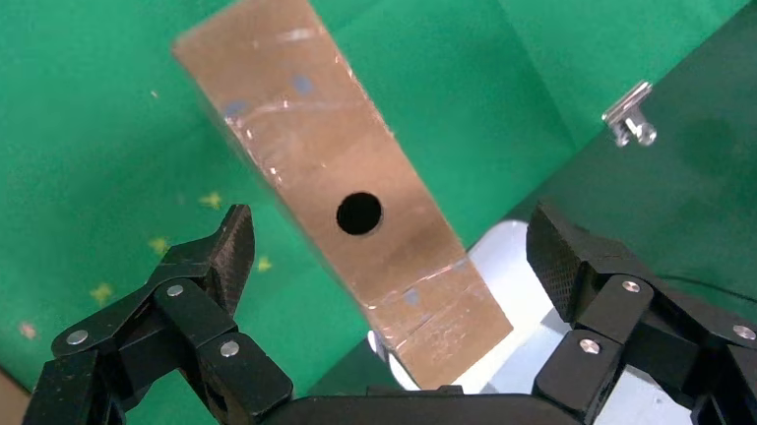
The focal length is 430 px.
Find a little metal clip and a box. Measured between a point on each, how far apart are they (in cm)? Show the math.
Little metal clip: pixel (629, 119), depth: about 50.9 cm
Box: pixel (337, 190), depth: about 16.2 cm
Gap in the image plane: about 34.1 cm
Depth gap = 50.9 - 16.2 = 34.7 cm
Distance = sqrt(gap in the image plane^2 + depth gap^2) = sqrt(34.1^2 + 34.7^2) = 48.7 cm
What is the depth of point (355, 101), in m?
0.161
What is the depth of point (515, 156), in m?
0.470
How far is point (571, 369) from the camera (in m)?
0.080
